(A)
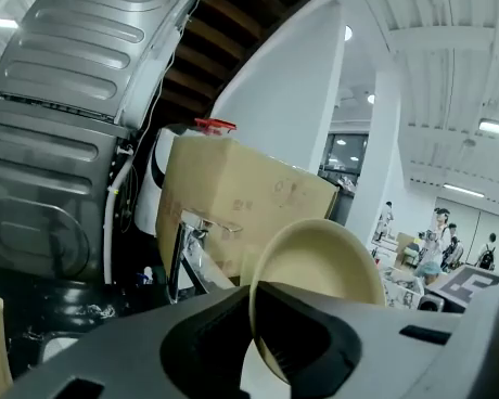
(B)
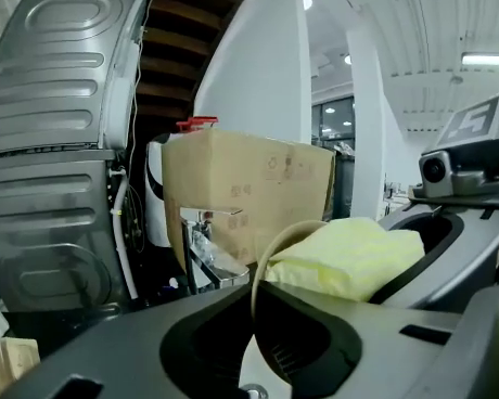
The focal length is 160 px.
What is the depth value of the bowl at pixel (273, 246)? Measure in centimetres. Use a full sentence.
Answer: The distance between the lens and the bowl at pixel (273, 246) is 11.9 centimeters.
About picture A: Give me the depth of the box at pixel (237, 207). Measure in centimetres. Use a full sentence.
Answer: From the lens, the box at pixel (237, 207) is about 36.6 centimeters away.
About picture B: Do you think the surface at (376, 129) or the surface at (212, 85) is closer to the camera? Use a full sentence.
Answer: From the camera's viewpoint, the closer of the surface at (376, 129) and the surface at (212, 85) is the surface at (376, 129).
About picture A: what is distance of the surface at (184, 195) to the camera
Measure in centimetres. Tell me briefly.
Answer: The depth at the surface at (184, 195) is 42.9 centimeters.
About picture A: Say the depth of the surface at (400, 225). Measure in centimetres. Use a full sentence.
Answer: The surface at (400, 225) lies at roughly 333.7 centimeters from the camera.
